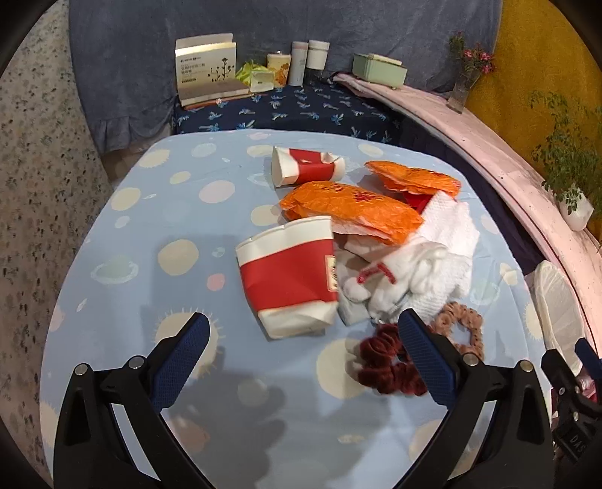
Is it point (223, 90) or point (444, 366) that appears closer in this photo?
point (444, 366)

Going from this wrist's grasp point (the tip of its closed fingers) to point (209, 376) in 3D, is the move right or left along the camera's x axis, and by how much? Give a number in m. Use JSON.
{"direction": "left", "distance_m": 0.074}

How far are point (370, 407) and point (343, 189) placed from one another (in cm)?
20.6

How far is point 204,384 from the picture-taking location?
0.148 meters

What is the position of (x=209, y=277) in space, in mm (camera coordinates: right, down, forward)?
(-88, 32, 207)

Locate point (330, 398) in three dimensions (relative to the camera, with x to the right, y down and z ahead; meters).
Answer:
(0.022, 0.122, 0.153)

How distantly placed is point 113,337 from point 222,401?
0.122 m

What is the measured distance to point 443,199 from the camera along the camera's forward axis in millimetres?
225

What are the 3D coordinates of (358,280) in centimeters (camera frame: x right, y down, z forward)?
(5.2, 3.3, 20.9)

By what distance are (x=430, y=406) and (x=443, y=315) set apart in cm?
8.9

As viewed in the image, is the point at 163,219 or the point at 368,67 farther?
the point at 368,67

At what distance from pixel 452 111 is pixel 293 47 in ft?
2.494

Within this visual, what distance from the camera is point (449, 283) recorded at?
0.599ft

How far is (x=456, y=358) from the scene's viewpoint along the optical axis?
0.064 meters

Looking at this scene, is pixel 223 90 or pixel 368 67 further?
pixel 368 67

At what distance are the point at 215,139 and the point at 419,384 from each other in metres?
0.463

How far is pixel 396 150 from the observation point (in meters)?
0.418

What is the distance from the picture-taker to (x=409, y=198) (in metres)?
0.261

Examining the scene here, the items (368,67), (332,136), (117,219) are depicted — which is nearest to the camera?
(117,219)

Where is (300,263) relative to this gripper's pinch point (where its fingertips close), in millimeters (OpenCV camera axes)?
(-1, -20, 46)

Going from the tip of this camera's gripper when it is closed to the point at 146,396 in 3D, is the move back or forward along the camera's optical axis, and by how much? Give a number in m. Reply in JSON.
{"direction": "back", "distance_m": 0.084}

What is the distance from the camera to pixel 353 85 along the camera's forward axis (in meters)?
0.717

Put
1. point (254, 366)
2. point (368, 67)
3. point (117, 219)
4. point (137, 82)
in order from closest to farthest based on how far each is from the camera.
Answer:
point (254, 366)
point (117, 219)
point (137, 82)
point (368, 67)

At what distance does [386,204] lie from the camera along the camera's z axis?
0.206 metres

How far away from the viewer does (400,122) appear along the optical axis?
2.256 feet

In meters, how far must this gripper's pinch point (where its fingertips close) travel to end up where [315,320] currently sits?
0.032

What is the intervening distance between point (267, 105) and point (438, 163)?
474 millimetres
